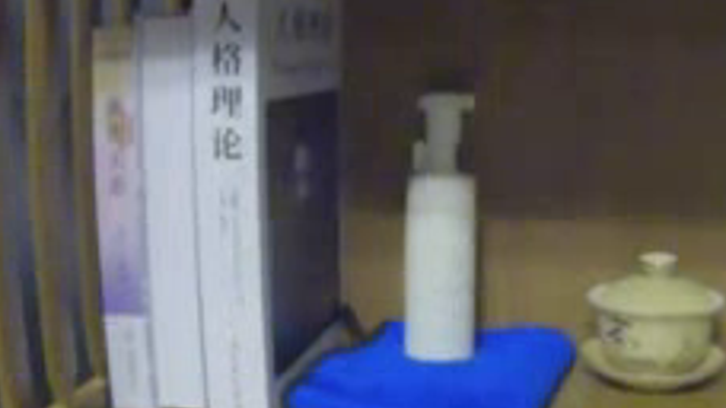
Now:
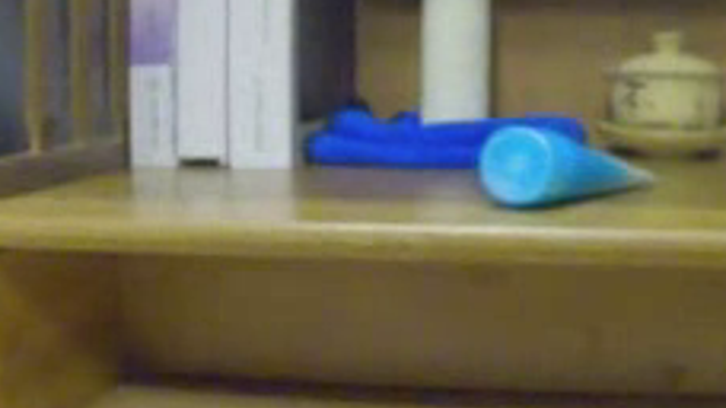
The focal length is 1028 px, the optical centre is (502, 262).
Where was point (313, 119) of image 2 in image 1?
[292, 365]
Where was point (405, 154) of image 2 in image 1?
out of view
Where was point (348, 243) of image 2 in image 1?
out of view
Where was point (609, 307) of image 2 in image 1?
out of view
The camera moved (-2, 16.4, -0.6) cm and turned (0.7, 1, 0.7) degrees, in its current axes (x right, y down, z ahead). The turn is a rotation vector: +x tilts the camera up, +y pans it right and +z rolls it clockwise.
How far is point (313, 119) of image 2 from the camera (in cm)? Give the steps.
Match in image 1: (292, 365)
Lens distortion: too large to triangulate
Depth by eye ≈ 57.0 cm
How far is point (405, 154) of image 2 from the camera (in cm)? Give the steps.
Match in image 1: out of view, so can't triangulate
Depth by eye ≈ 54.1 cm
